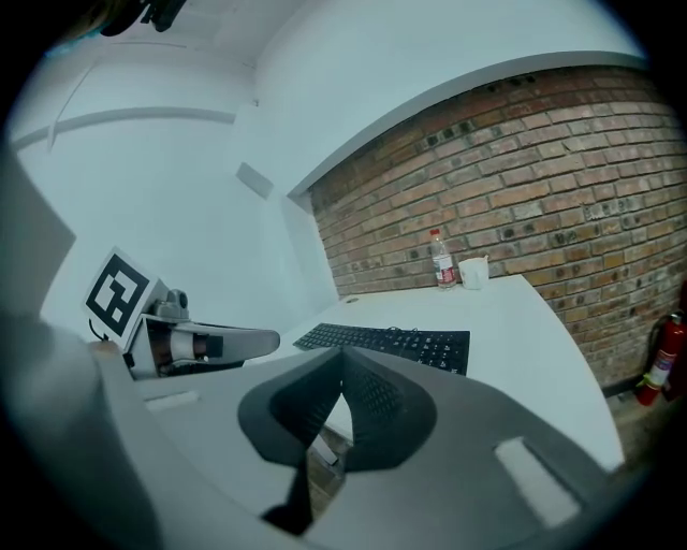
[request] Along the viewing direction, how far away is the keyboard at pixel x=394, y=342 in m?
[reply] 0.309 meters
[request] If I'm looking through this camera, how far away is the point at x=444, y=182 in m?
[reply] 0.491 meters
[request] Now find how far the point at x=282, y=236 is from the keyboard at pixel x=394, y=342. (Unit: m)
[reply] 0.774 meters
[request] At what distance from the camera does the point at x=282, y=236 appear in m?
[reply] 0.854 meters
